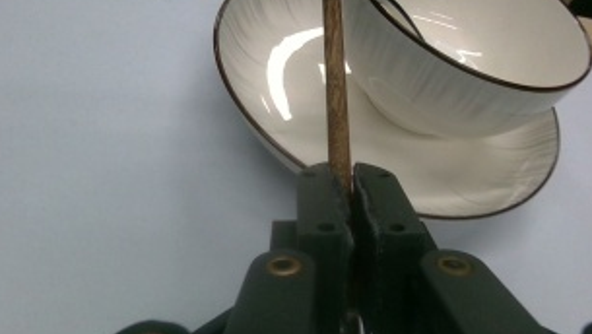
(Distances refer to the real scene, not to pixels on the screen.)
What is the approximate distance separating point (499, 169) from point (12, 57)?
23.9 cm

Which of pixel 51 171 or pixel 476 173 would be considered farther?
pixel 476 173

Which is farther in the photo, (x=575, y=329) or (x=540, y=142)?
(x=540, y=142)

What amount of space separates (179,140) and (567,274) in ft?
0.635

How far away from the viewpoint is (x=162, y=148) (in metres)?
0.186

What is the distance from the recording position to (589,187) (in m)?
0.238

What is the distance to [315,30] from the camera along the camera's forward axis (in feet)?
0.828

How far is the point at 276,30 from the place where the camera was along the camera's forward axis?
0.238 metres

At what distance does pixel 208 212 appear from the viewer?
17.3 cm

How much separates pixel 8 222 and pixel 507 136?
0.228m

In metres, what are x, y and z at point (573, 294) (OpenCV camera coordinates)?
(0.129, 0.059, 0.192)

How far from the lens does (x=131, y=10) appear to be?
9.28 inches

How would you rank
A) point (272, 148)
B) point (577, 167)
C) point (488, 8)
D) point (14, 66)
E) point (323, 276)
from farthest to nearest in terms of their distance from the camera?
point (577, 167) → point (488, 8) → point (14, 66) → point (272, 148) → point (323, 276)

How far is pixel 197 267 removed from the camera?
15.9 centimetres

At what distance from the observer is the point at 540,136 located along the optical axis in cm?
21.1

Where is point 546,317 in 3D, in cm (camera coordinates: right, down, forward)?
(11.0, 6.6, 18.2)

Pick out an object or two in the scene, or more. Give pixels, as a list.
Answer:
- thin dark wooden chopstick (336, 86)
